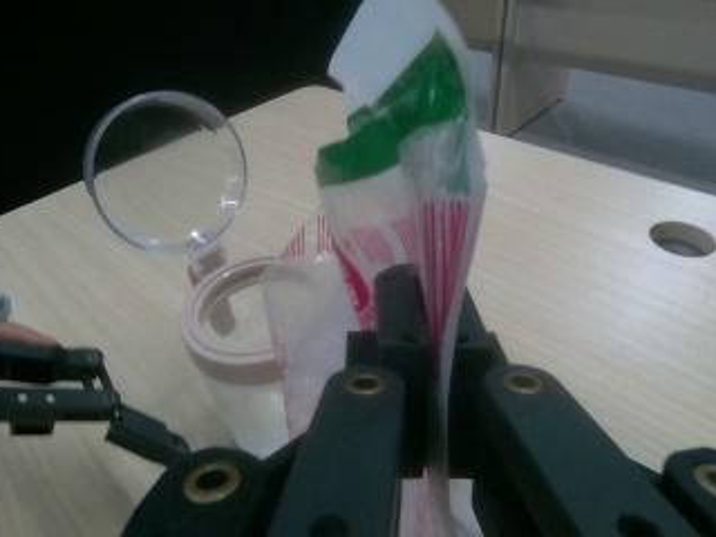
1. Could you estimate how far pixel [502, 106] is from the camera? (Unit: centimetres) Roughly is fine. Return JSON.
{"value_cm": 180}
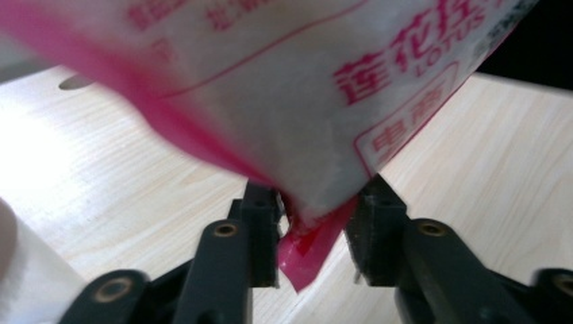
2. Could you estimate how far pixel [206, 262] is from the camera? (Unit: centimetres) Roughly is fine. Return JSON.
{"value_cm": 6}
